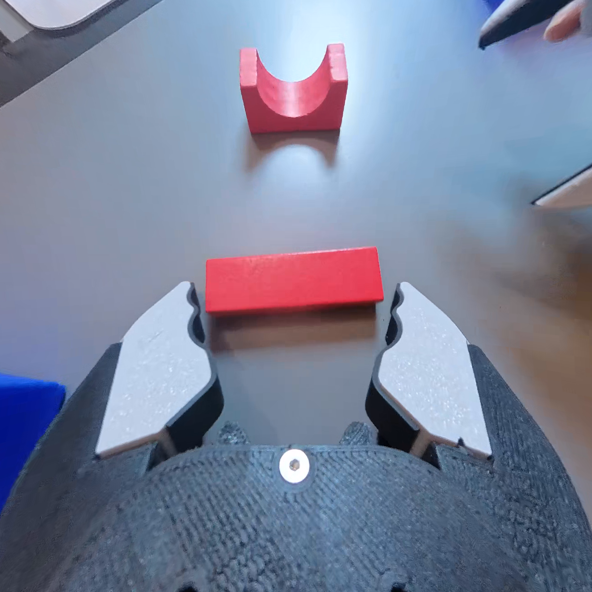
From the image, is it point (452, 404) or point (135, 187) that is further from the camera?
point (135, 187)

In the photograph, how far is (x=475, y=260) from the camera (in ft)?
0.47

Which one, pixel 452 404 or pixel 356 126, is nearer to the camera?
pixel 452 404

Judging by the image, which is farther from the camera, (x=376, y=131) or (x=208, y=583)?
(x=376, y=131)

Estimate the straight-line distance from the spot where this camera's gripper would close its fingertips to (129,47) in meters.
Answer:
0.22

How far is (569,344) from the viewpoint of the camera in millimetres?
132

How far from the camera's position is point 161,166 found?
16.2 centimetres

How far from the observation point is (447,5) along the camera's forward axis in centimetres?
19.0

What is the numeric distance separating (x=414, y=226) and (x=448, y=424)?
0.392 ft

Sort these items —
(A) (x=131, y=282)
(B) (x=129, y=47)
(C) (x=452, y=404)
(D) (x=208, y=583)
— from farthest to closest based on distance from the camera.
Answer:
(B) (x=129, y=47) > (A) (x=131, y=282) > (C) (x=452, y=404) > (D) (x=208, y=583)

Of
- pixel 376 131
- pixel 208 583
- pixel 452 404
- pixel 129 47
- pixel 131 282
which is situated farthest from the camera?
pixel 129 47

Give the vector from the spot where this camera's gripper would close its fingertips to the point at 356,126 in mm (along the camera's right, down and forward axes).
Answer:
(41, -105, 22)

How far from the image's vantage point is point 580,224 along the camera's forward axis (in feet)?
0.48

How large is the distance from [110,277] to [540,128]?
28.7cm

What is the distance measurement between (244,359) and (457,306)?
0.12m

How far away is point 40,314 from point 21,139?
0.13 m

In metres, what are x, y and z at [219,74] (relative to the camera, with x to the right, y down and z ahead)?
(-0.055, -0.159, 0.179)

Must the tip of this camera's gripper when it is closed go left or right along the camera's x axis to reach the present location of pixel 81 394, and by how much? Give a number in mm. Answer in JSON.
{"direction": "left", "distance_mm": 58}

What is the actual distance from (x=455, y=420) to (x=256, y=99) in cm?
17.8

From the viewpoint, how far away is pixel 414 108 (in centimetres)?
16.9

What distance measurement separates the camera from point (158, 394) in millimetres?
67

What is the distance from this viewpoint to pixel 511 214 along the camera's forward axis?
150 mm

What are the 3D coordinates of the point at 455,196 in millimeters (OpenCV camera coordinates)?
(99, -61, 153)

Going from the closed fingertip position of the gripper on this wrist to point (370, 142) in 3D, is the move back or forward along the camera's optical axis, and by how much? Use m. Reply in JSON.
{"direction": "forward", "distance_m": 0.019}

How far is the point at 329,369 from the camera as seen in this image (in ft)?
0.43

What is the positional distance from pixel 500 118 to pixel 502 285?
0.12m

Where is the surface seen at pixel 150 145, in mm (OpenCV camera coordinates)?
(-97, -101, 166)
